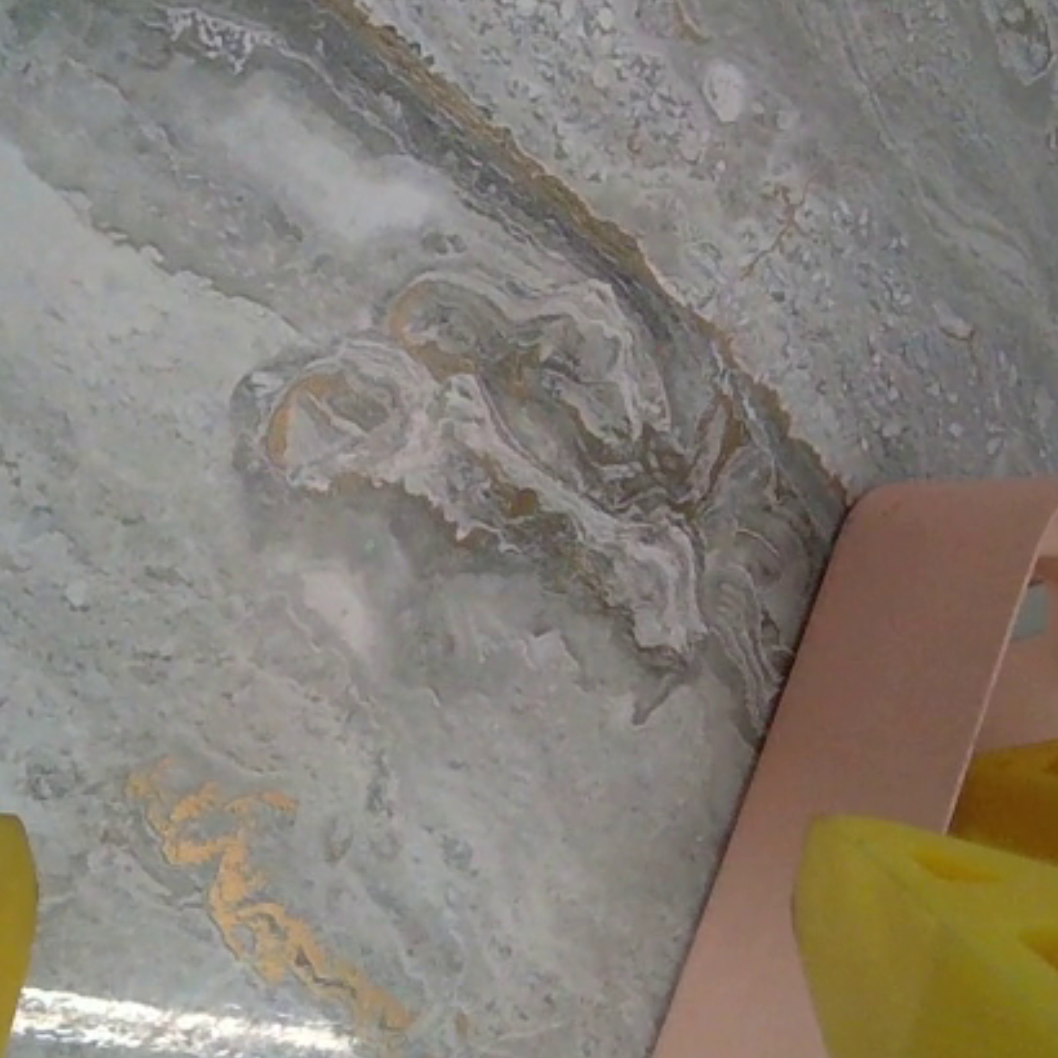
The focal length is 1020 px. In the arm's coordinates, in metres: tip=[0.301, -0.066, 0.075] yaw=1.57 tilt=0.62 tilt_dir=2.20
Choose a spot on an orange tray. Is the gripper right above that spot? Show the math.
Orange tray: at (992, 612)
Going straight down, the gripper lands at: (196, 697)
Offset right in the image ≈ 0.127 m
Offset up in the image ≈ 0.006 m
Image right, in the arm's axes = (cos(yaw), sin(yaw)) = (cos(1.57), sin(1.57)) = (0.001, 1.000)
Image up, in the arm's axes = (-sin(yaw), cos(yaw)) = (-1.000, 0.001)
Move = offset right · image right + offset up · image up = 0.127 · (0.001, 1.000) + 0.006 · (-1.000, 0.001) = (-0.006, 0.127) m
New position = tip + move = (0.301, -0.066) + (-0.006, 0.127) = (0.295, 0.061) m
Distance to move = √((-0.006)² + 0.127²) = 0.127 m
Lined up (within 0.02 m)? 0.127 ≥ 0.02, so no
